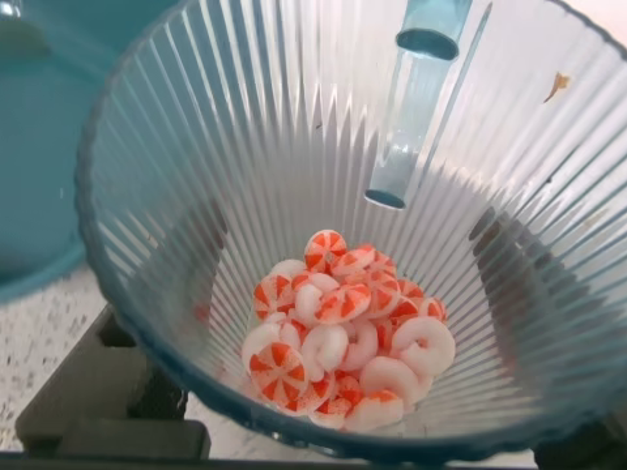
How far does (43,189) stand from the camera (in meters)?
0.225

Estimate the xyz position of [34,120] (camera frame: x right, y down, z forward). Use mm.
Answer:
(-158, -65, 238)

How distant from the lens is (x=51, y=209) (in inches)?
8.76

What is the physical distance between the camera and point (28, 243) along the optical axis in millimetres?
215

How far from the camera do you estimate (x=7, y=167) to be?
8.86 inches

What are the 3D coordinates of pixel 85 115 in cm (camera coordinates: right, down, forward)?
(-13.2, -6.9, 24.4)

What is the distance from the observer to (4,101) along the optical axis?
0.238 metres

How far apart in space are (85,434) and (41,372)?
0.568 feet

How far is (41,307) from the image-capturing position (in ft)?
0.689

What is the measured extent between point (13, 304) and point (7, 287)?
86mm

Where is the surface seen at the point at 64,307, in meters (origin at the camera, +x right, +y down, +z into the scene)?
(-0.127, 0.037, 0.213)

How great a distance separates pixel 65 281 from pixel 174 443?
0.190 metres

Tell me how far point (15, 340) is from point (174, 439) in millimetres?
188

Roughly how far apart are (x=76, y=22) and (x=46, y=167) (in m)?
0.092

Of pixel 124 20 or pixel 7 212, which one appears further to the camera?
pixel 124 20

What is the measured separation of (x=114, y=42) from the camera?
0.821ft

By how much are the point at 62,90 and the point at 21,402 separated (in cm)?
17.2

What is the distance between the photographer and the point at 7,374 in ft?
0.642

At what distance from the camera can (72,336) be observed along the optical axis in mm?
209
